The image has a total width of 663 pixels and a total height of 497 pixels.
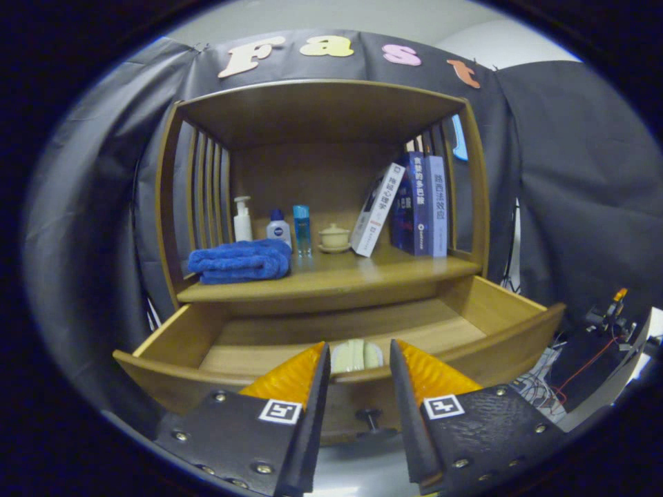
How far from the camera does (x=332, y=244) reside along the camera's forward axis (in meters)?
0.556

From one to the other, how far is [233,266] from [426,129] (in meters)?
0.593

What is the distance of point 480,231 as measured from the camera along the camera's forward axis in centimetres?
34.4

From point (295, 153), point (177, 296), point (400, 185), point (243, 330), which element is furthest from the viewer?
point (295, 153)

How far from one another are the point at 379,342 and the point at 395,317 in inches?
3.68

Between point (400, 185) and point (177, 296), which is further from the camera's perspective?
point (400, 185)

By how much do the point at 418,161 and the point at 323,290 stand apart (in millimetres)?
382

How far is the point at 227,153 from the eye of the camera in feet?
1.829

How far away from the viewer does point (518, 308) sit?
22.8cm

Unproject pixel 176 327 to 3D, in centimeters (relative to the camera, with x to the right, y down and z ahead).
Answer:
(-22.6, 12.3, 24.7)

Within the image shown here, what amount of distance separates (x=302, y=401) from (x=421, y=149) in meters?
0.680

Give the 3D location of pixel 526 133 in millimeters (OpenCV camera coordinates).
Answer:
(921, -681, 645)

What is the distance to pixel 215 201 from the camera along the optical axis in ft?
1.640

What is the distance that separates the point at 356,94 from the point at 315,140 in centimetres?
28.1

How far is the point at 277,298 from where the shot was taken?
31.0 cm

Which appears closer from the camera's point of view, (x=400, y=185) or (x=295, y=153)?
(x=400, y=185)

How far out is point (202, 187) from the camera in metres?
0.418

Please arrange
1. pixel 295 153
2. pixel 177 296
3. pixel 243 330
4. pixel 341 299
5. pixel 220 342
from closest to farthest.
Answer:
pixel 177 296 → pixel 220 342 → pixel 243 330 → pixel 341 299 → pixel 295 153

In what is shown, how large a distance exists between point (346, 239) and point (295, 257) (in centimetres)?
13.6

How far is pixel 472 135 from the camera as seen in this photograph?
1.073 ft

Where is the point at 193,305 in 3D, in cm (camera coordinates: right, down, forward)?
(-23.1, 10.2, 31.1)

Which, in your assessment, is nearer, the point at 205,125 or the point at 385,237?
the point at 205,125

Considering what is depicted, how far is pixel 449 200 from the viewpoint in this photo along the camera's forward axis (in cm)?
43.4
